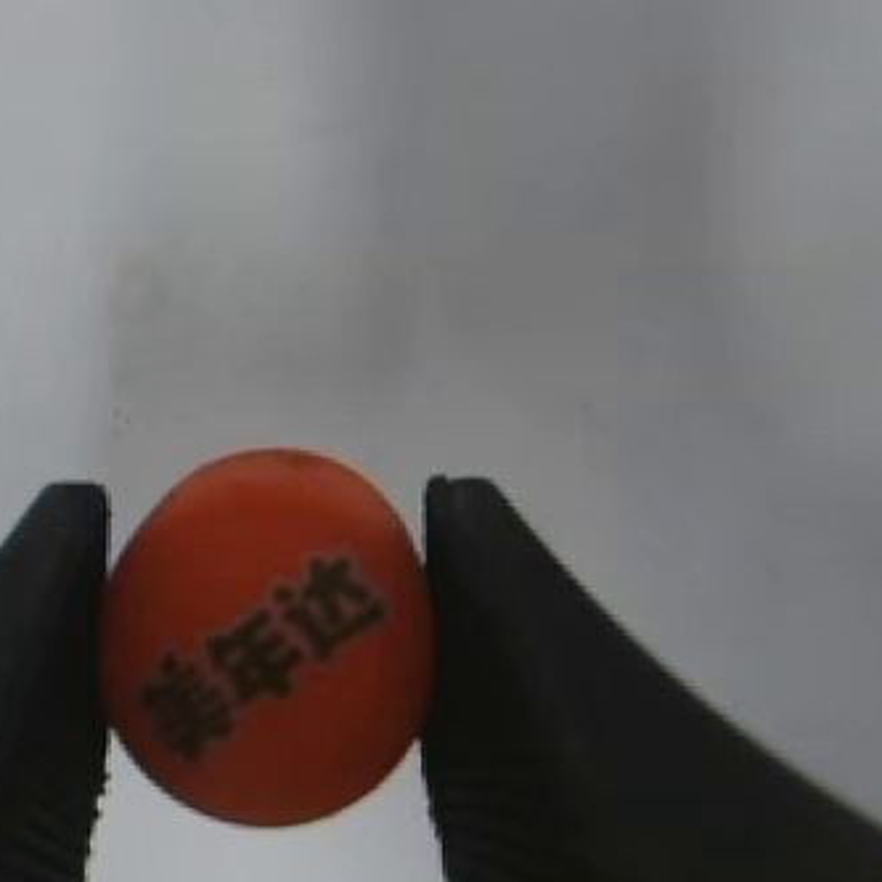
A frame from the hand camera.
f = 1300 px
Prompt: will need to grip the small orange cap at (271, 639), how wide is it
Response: 1.0 in

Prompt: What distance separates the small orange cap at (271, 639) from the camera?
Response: 4.0 in

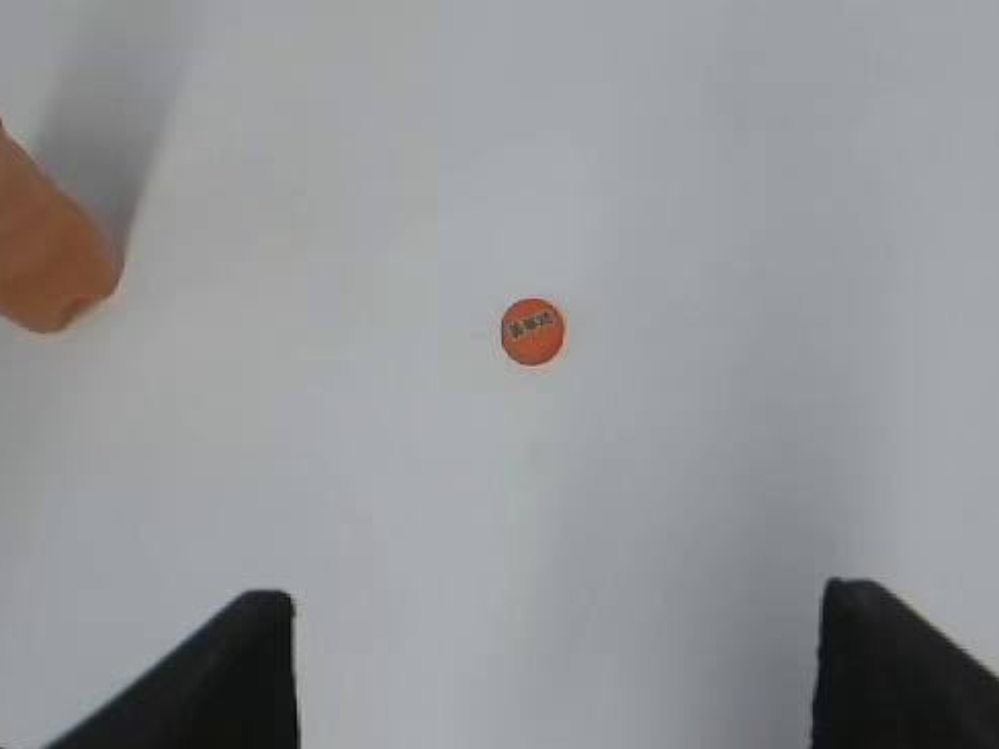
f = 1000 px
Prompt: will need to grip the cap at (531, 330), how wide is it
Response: 1.1 in

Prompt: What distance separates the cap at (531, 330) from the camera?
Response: 18.0 in

